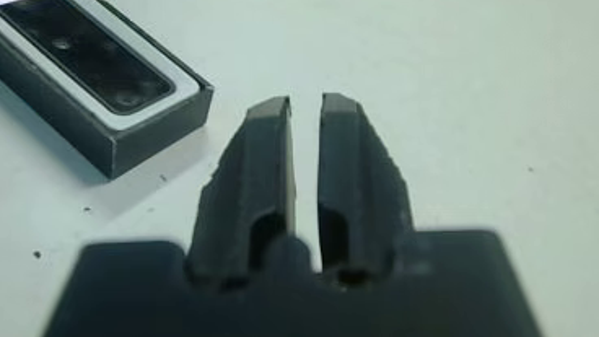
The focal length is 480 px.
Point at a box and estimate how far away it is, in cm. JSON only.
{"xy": [152, 137], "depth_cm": 17.8}
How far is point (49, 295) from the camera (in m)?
0.140
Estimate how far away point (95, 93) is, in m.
0.172
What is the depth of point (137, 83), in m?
0.182
